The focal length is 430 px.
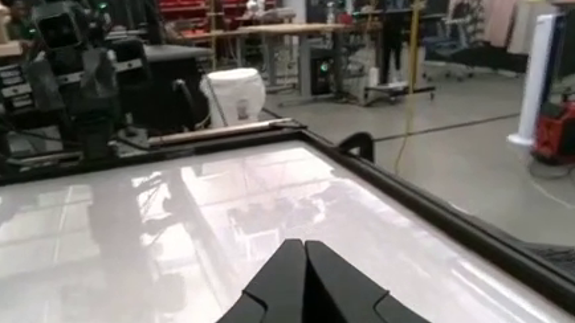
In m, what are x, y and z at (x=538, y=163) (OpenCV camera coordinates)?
(1.917, 0.022, 3.394)

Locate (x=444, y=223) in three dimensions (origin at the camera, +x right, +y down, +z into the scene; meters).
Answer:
(0.174, 0.070, 0.486)

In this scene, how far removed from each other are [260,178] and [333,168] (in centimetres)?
11.9

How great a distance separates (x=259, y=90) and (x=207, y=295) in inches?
126.51

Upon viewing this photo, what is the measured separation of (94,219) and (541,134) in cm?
365.1

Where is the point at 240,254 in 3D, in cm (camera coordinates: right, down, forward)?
(-5.1, 10.1, 45.3)

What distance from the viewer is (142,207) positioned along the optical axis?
0.585 m

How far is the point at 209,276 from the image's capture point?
0.417 m

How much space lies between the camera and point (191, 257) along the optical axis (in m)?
0.451

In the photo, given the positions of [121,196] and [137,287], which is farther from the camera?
[121,196]

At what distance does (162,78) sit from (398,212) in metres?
1.231

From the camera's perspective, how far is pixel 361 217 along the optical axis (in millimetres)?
524

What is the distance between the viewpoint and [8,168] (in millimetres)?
705

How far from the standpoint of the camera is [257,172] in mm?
699

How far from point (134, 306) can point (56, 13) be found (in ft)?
1.233

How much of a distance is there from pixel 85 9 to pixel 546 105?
3675 millimetres

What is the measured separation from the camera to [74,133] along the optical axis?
70.2 centimetres

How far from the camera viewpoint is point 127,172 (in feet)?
2.398

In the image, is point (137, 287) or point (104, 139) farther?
point (104, 139)

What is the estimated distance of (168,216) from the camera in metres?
0.553
